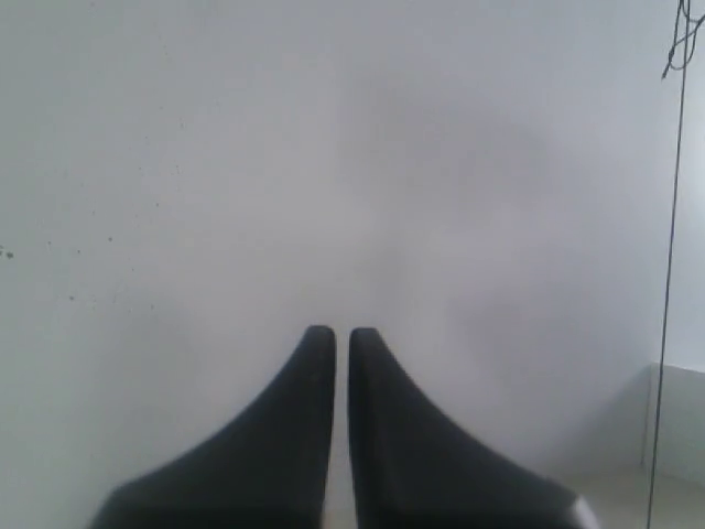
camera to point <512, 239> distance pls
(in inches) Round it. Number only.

35

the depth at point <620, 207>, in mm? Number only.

1055

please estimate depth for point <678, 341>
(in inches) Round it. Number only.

48

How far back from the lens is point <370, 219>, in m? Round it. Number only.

0.74

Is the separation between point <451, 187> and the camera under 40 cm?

No.

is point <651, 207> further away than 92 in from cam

No.

